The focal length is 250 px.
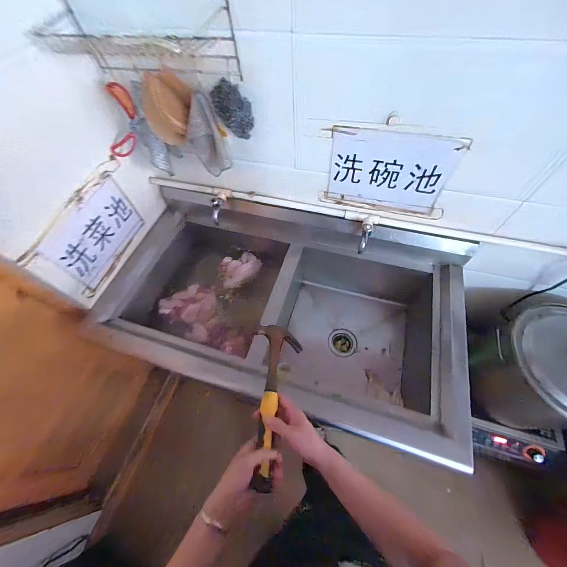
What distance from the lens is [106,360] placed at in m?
1.185

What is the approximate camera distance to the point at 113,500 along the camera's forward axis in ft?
3.519

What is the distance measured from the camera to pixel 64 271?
0.709 meters

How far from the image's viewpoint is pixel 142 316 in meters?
0.896

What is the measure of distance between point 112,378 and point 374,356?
1.196 metres

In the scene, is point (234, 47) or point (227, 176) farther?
point (227, 176)

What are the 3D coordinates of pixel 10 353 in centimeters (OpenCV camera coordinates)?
(-93.2, 23.7, 86.4)

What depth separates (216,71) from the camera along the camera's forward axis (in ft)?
1.929

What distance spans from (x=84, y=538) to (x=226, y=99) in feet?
5.104

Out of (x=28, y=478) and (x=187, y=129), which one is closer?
(x=187, y=129)

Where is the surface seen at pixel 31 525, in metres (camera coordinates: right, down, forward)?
(-0.920, 0.880, 0.923)

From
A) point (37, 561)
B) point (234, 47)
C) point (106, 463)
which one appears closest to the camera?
point (234, 47)

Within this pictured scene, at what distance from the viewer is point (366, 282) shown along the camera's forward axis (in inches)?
39.86

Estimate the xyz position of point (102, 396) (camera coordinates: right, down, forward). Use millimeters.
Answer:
(-840, 521, 1174)

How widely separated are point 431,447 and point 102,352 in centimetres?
130.9

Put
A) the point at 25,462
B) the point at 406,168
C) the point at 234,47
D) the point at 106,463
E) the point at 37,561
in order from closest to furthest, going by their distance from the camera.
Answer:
the point at 234,47, the point at 406,168, the point at 37,561, the point at 25,462, the point at 106,463

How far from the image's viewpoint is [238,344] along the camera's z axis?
0.878 metres

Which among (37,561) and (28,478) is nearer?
(37,561)

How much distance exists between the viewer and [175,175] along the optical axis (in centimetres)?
85.4

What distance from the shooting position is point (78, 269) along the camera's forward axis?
0.741 meters

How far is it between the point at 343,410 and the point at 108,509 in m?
1.151

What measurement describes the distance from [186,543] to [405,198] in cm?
85.1

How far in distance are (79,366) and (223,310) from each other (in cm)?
73.4
